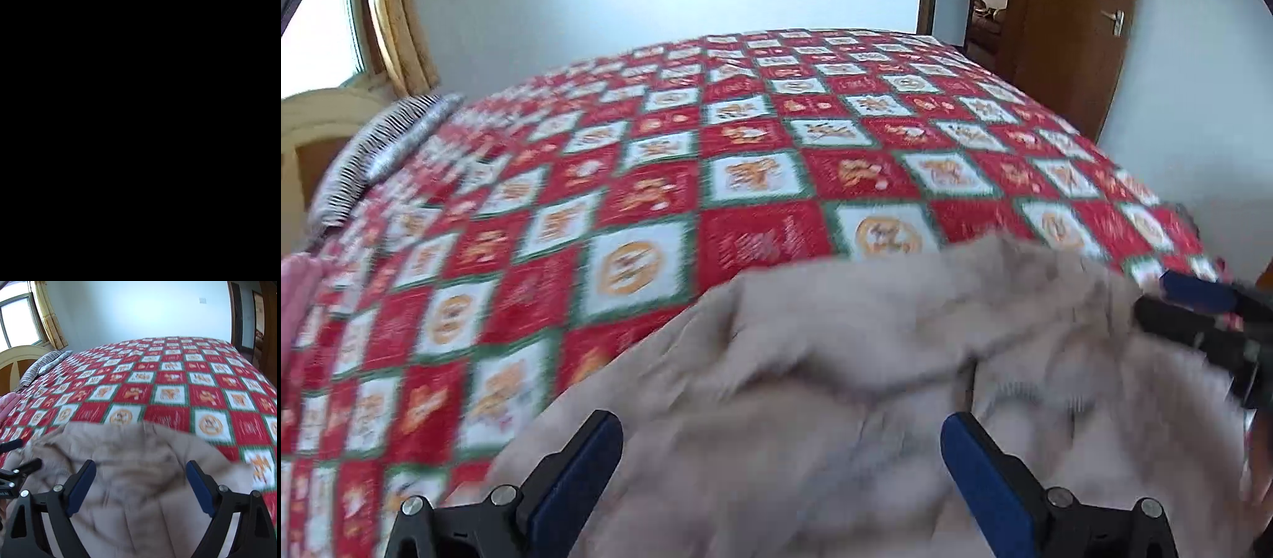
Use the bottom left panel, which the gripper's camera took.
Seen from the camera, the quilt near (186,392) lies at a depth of 12.3 in.
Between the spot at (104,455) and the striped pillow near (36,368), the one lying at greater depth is the striped pillow near (36,368).
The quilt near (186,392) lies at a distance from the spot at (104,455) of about 9.8 in.
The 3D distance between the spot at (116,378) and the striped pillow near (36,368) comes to 43.8 in.
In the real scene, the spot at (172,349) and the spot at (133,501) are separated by 27.2 in, point to point.
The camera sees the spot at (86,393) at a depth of 16.0 in.
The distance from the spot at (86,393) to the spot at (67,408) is 3.1 in.
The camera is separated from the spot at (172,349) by 23.8 in.
